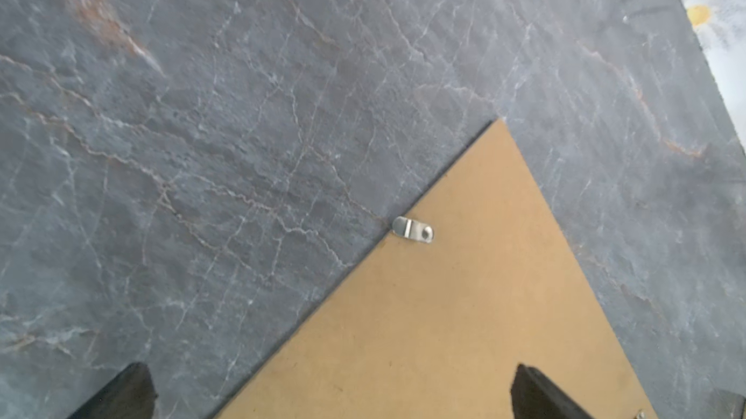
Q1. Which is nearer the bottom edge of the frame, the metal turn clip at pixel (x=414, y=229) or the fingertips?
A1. The fingertips.

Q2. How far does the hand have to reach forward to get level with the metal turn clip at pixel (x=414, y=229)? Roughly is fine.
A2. Approximately 7 cm.

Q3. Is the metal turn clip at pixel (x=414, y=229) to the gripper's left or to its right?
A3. Right.

